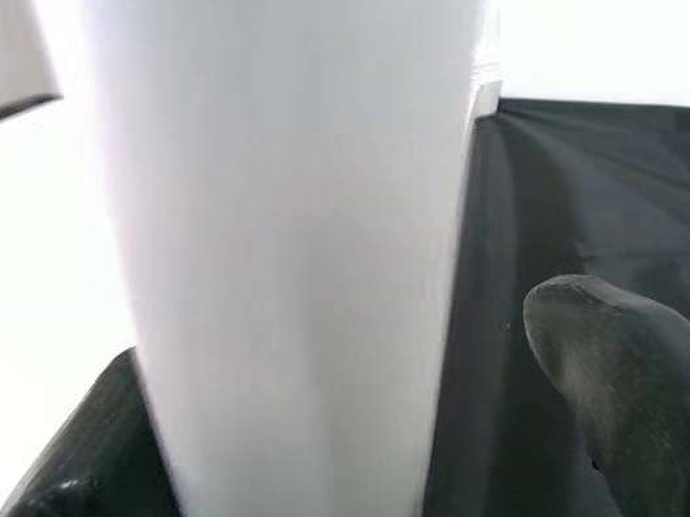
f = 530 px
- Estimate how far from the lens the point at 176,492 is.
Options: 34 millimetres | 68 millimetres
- 68 millimetres
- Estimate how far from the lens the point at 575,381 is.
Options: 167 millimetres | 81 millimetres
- 81 millimetres
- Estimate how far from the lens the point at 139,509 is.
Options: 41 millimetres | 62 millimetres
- 62 millimetres
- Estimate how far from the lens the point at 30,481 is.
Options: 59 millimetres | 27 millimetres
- 59 millimetres
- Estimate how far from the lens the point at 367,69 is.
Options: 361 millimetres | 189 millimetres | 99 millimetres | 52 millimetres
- 52 millimetres
